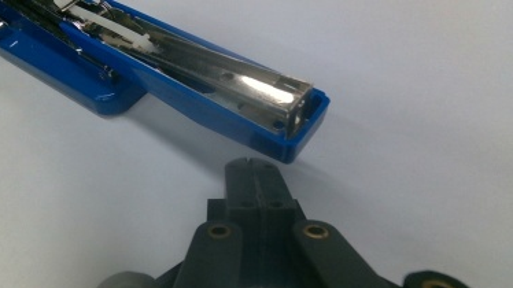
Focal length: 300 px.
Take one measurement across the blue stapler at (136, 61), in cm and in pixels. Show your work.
Physical span: about 4.5 cm
Edge pixels: (114, 114), (154, 19)
Span in the image = sqrt((154 - 114)^2 + (114 - 19)^2) = 103 px
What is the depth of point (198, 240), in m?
0.07
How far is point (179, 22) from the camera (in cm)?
17.4
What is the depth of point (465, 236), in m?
0.10
